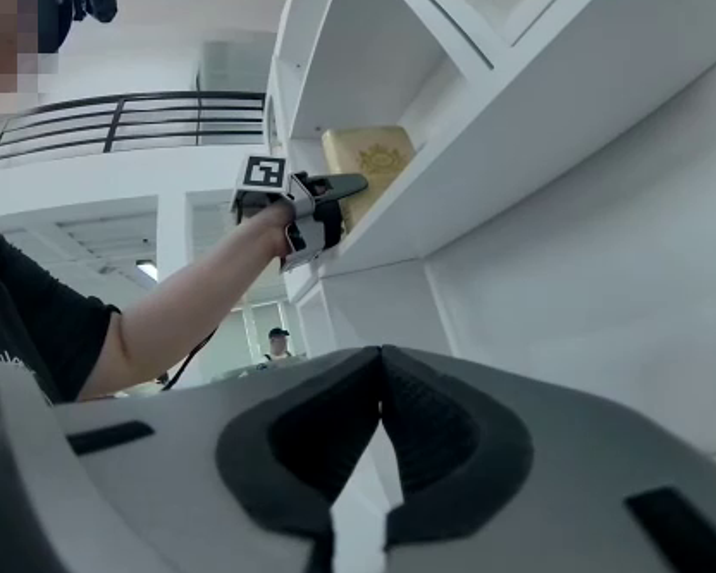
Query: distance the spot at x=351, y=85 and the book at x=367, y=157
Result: 15.7 centimeters
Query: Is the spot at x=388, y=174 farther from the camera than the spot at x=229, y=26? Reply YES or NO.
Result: NO
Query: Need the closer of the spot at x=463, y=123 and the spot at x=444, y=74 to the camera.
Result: the spot at x=463, y=123
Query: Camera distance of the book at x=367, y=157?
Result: 40.3 centimeters
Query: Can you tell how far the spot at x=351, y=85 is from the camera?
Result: 39.0 centimeters
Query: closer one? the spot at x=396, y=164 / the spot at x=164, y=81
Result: the spot at x=396, y=164
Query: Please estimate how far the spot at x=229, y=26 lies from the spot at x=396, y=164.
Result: 381.7 centimeters
